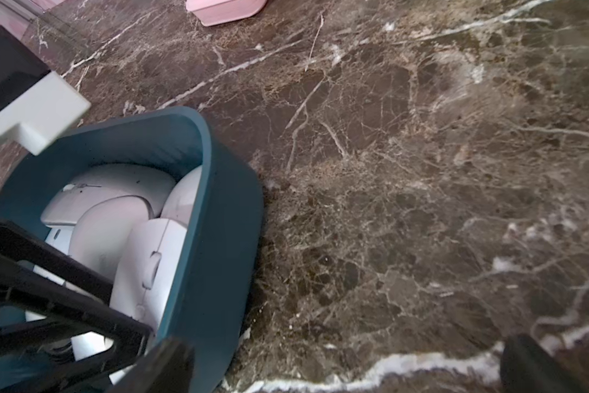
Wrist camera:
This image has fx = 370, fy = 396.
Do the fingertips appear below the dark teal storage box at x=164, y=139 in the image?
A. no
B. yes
B.
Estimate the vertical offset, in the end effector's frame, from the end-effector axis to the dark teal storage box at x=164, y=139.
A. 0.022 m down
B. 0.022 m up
A.
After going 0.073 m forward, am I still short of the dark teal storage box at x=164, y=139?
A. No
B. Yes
B.
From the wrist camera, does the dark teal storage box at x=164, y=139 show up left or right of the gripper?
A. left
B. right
A.
